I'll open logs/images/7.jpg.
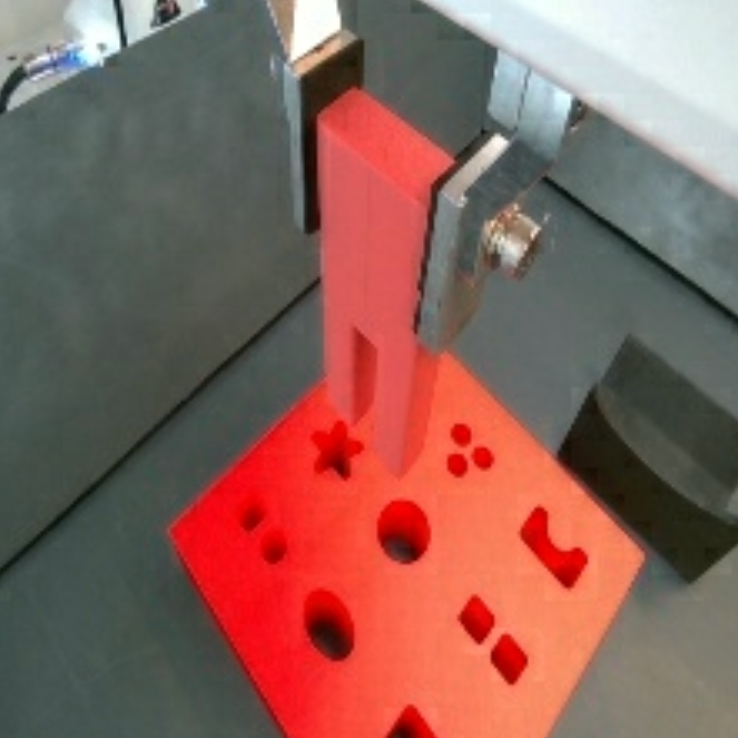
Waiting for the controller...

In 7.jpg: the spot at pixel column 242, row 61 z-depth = 45 cm
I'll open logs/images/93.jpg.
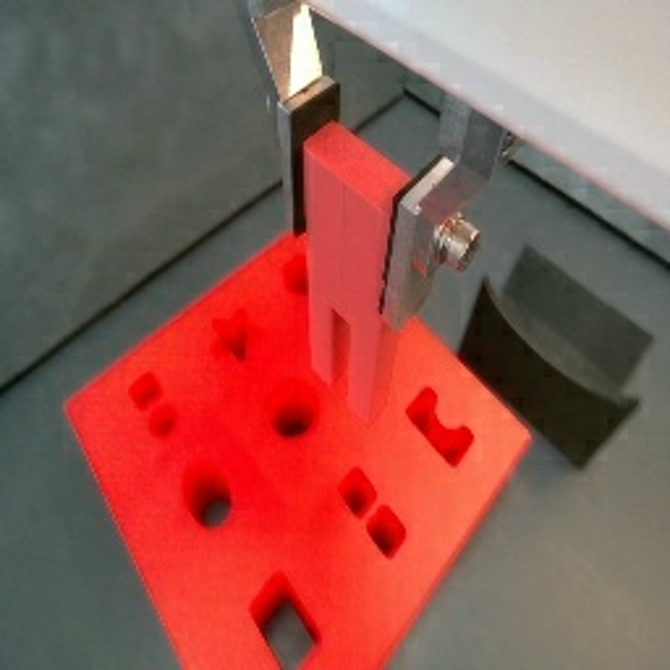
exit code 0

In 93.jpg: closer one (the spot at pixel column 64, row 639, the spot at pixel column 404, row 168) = The spot at pixel column 64, row 639
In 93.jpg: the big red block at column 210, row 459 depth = 26 cm
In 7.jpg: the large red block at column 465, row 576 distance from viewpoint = 34 cm
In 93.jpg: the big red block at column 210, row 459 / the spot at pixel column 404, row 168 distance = 35 cm
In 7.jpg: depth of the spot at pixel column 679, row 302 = 54 cm
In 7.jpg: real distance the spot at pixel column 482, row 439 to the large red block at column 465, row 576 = 8 cm
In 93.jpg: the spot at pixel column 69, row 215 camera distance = 36 cm
